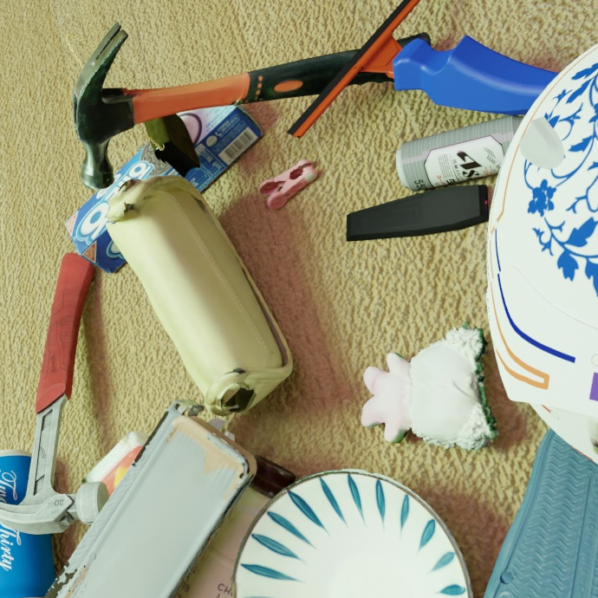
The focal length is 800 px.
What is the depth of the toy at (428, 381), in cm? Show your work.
Opposite edges: (360, 419), (493, 419)
True size parallel to the image plane ~ 10.3 cm
Size in the image = 493 - 360 = 133 px
Distance = focal length * true size / size in the image = 800 * 10.3 / 133 = 62.0 cm
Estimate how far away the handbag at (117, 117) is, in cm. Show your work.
Opposite edges: (118, 24), (96, 189)
True size parallel to the image plane ~ 15.2 cm
Size in the image = sqrt((118 - 96)**2 + (189 - 24)**2) = 166 px
Distance = focal length * true size / size in the image = 800 * 15.2 / 166 = 73.3 cm
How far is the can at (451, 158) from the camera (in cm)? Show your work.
Opposite edges: (395, 155), (520, 123)
True size parallel to the image plane ~ 10.7 cm
Size in the image = sqrt((520 - 395)**2 + (155 - 123)**2) = 129 px
Distance = focal length * true size / size in the image = 800 * 10.7 / 129 = 66.4 cm
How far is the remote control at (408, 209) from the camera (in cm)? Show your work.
Opposite edges: (346, 225), (488, 202)
True size parallel to the image plane ~ 12.5 cm
Size in the image = sqrt((488 - 346)**2 + (225 - 202)**2) = 144 px
Distance = focal length * true size / size in the image = 800 * 12.5 / 144 = 69.4 cm
